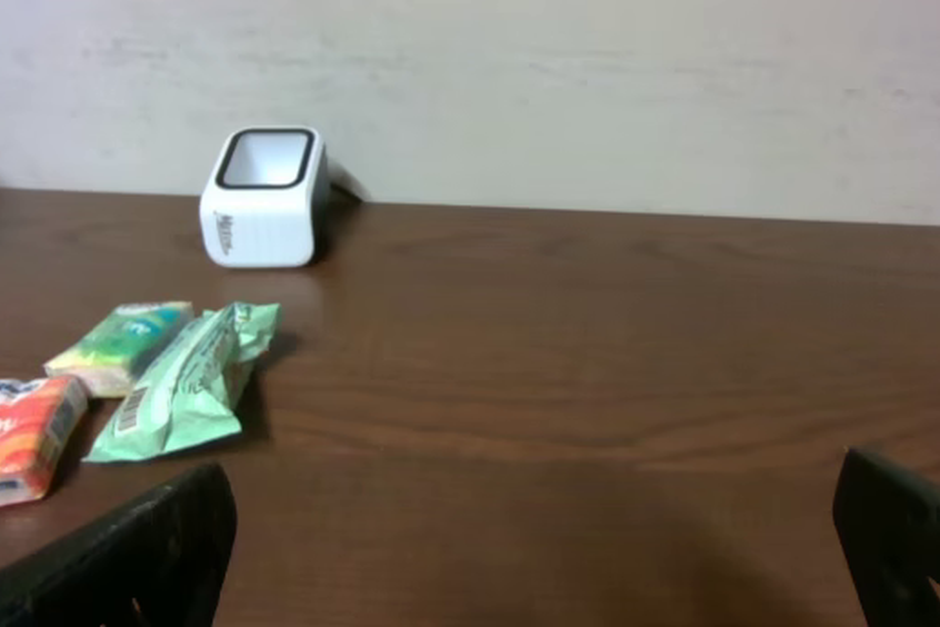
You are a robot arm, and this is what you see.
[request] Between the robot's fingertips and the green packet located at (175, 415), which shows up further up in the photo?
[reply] In the photo, the green packet located at (175, 415) appears further up.
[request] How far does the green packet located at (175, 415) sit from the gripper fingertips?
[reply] approx 270 mm
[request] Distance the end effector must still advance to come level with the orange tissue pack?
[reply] Roughly 170 mm.
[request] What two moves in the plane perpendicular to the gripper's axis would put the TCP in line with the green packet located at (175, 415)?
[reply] Move 178 mm left and 107 mm down.
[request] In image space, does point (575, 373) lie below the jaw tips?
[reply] No.
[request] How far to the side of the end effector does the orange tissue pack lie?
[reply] It comes to 259 mm left.
